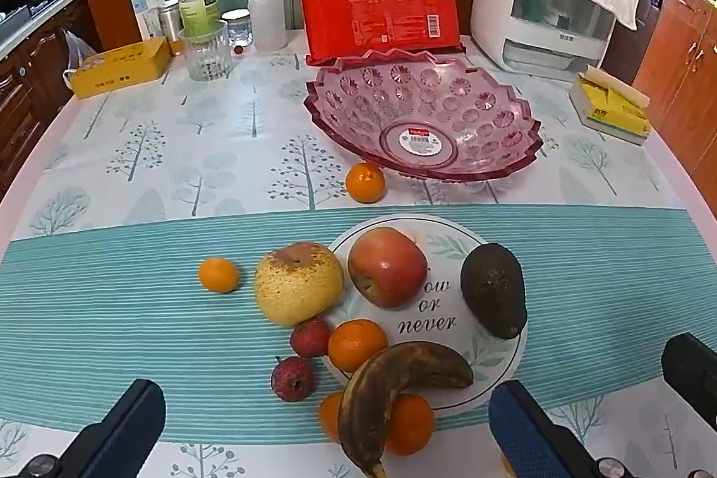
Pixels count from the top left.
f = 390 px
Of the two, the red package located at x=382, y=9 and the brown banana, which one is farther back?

the red package

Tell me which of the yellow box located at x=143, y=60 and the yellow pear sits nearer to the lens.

It looks like the yellow pear is nearer.

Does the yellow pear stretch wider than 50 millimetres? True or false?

True.

